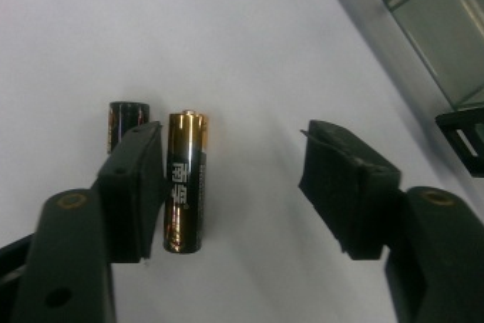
How far away does the black-gold battery at pixel <188, 127> sit from the point where this was shot? In m, please.
0.106 m
how wide the black-gold battery at pixel <188, 127> is? In m, please.
0.011 m
How much does the black-gold battery at pixel <188, 127> measure along its longest side? In m, please.
0.049 m
